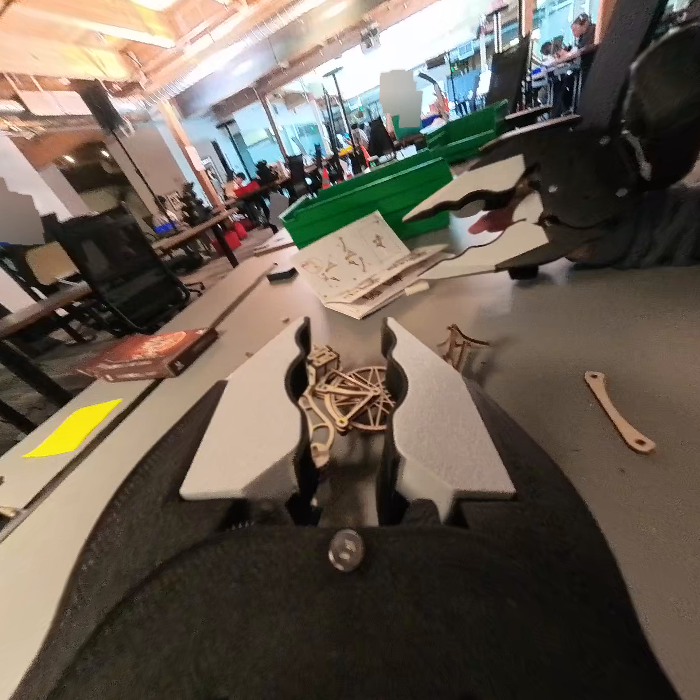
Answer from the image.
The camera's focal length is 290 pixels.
Estimate the distance from the camera to the open booklet at (360, 265). No need to be exact.
17 inches
Is the white stick at (416, 288) nearer than 20 inches to the camera or not?
yes
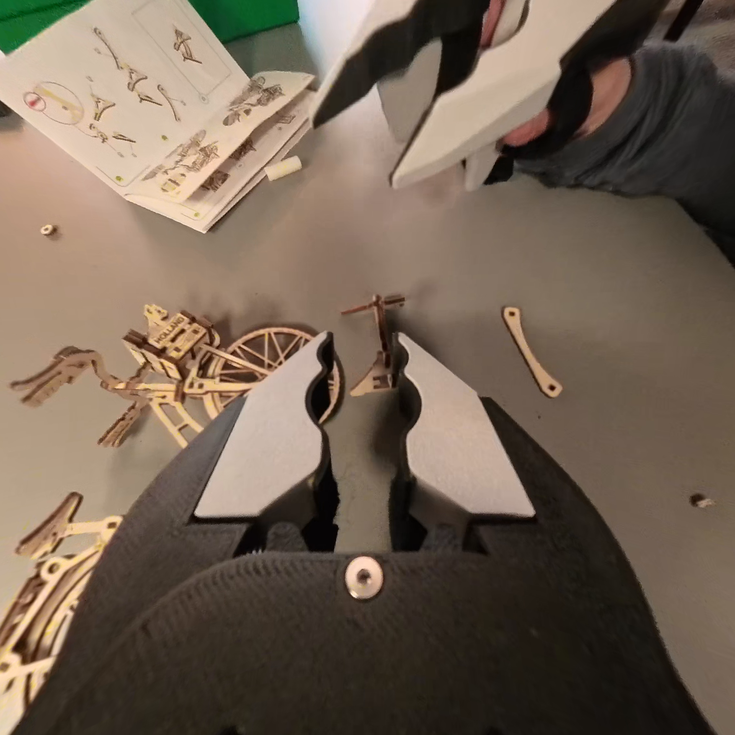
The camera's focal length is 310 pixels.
Estimate the distance from the camera to the white cylinder at (283, 169). No need to be exact.
9 inches
Is the open instruction booklet at (159, 119) nearer than 20 inches to the camera or not?
yes
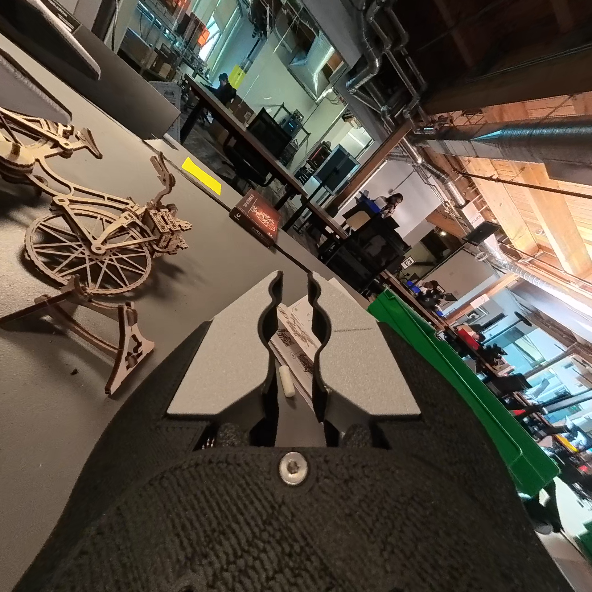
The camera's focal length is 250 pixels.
Estimate the distance from the camera to the open white instruction booklet at (298, 338). No need to be exact.
10 inches
Is the grey table at (39, 417) nearer than 1.7 inches to the camera or not?
no
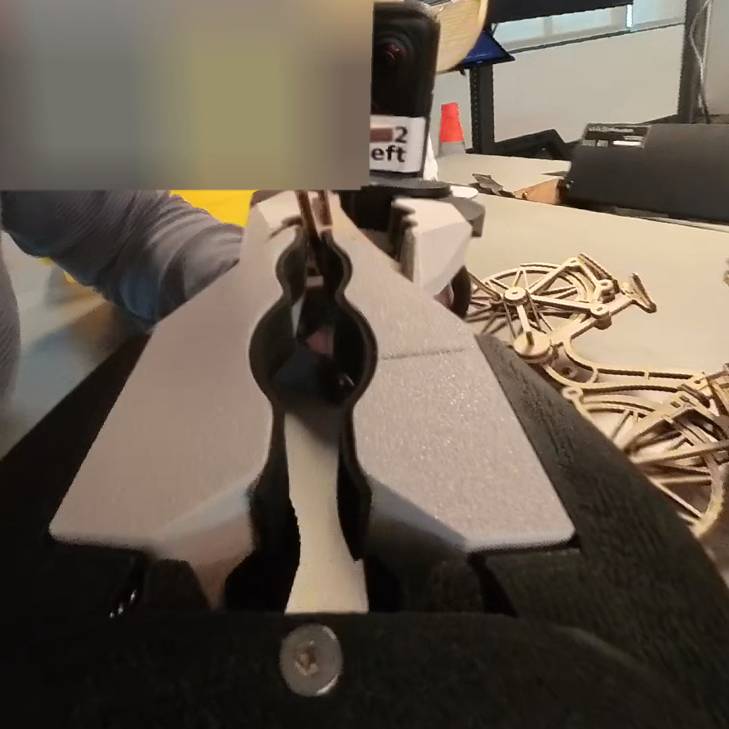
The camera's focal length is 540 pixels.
Estimate the distance from the camera to the wooden bicycle model at (650, 376). No need to be exact.
10 inches
Is the surface at (634, 727) nearer than 3.1 inches to the camera or not?
yes
